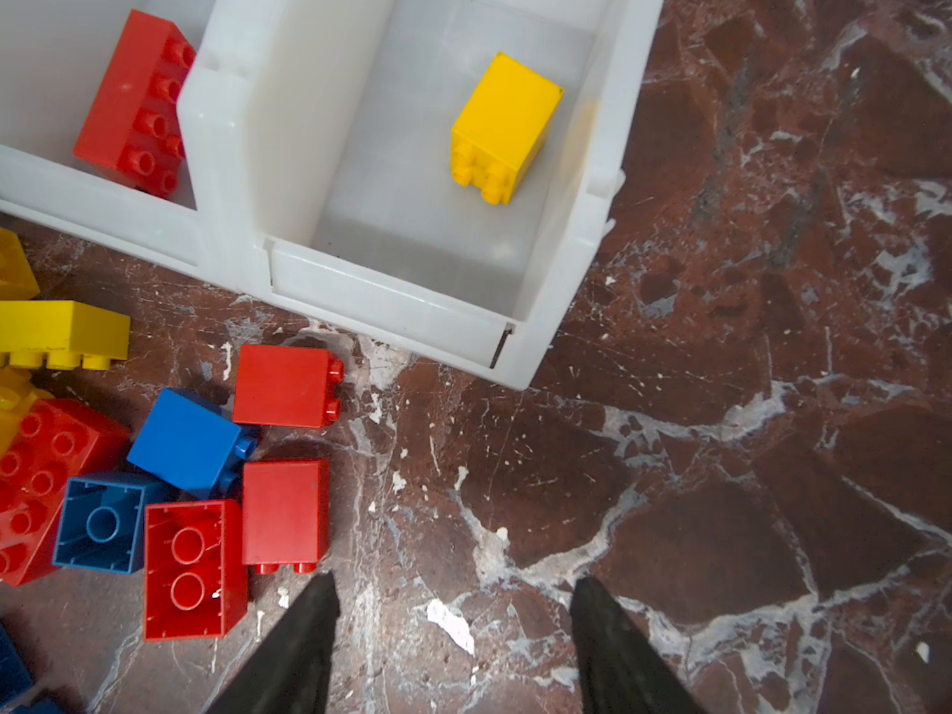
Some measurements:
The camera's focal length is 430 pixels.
As far as I can tell, the blue lego near x=101, y=531 is 0.175m from the camera.
Relative to the camera, the yellow brick near x=499, y=131 sits at a depth of 0.174m.
Edge to edge, the yellow brick near x=499, y=131 spans 0.034m.
